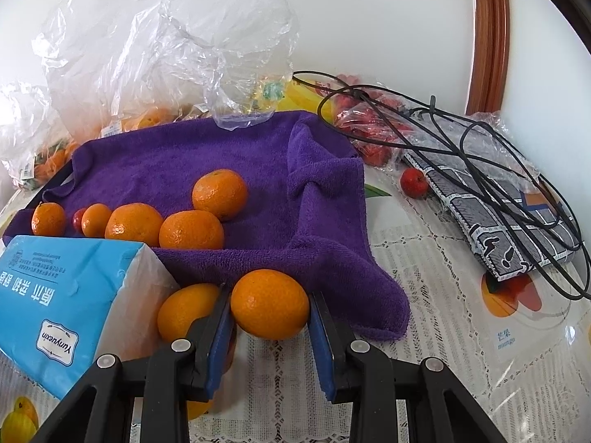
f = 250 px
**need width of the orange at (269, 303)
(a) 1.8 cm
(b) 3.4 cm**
b

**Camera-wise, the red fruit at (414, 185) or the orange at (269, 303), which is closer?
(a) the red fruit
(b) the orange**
b

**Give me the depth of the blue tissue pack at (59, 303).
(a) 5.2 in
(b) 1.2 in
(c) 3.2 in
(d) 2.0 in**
c

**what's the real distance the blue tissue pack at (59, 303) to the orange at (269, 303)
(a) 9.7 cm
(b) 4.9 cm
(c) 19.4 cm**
a

